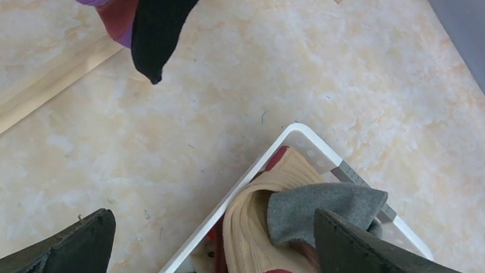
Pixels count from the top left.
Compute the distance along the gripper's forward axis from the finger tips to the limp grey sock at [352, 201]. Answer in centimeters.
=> About 6.6 centimeters
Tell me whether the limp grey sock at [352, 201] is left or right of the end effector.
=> Right
